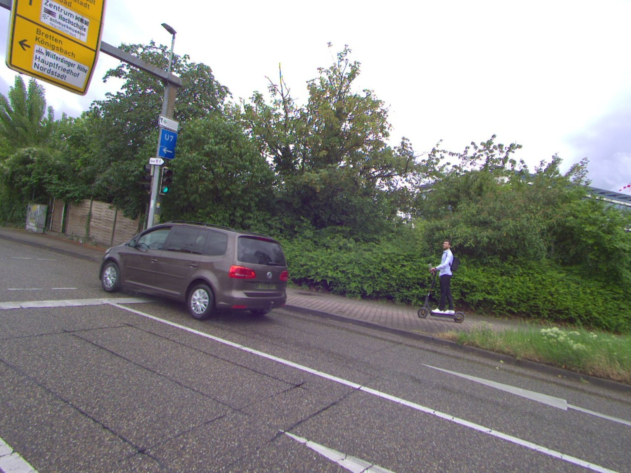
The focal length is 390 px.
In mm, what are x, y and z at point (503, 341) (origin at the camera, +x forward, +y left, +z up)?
(7014, -3504, -1893)

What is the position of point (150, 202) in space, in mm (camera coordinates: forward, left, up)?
(15805, 6477, 1297)

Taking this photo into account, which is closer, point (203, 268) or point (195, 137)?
point (203, 268)

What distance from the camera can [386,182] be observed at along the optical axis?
19.1m

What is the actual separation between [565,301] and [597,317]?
109cm

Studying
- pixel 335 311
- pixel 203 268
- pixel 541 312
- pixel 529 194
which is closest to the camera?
pixel 203 268

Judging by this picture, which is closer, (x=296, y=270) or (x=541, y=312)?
(x=296, y=270)

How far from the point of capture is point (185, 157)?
12.7 m

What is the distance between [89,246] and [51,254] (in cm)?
348

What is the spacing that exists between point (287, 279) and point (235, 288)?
964 mm

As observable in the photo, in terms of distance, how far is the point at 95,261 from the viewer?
13998 mm

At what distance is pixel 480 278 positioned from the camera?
11.7 metres

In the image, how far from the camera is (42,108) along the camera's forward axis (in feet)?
74.5

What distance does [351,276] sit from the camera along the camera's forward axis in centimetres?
1227

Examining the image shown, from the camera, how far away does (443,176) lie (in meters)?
16.8

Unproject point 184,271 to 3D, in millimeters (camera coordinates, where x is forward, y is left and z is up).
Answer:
(7076, 2311, -601)

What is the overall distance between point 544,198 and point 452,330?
776 centimetres

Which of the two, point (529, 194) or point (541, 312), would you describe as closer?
point (541, 312)

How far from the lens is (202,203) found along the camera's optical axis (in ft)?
46.1

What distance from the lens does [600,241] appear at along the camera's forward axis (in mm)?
10921

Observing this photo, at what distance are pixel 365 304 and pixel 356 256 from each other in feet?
7.39

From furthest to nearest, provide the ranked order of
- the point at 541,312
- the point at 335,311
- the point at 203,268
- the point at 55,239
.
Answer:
the point at 55,239 → the point at 541,312 → the point at 335,311 → the point at 203,268

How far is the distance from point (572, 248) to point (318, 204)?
8916 mm
